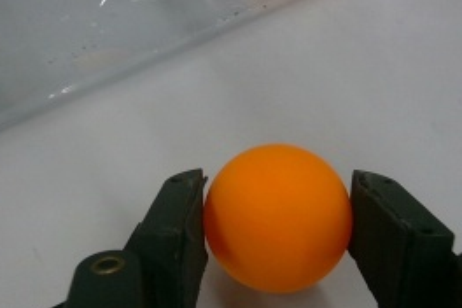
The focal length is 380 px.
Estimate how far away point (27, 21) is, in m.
0.17
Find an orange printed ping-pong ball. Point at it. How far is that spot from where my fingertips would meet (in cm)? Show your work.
Where the fingertips would meet: at (276, 200), depth ~ 11.2 cm
Orange printed ping-pong ball: at (275, 209), depth ~ 7.3 cm
Ahead = object depth - fingertip depth = 7.3 - 11.2 = -3.9 cm
Right of the fingertips ~ -0.3 cm
Down from the fingertips ~ -0.1 cm
Distance = sqrt(ahead**2 + right**2 + down**2) = sqrt((-3.9)**2 + (-0.3)**2 + (-0.1)**2) = 3.9 cm
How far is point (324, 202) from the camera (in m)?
0.08
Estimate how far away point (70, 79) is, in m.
0.15
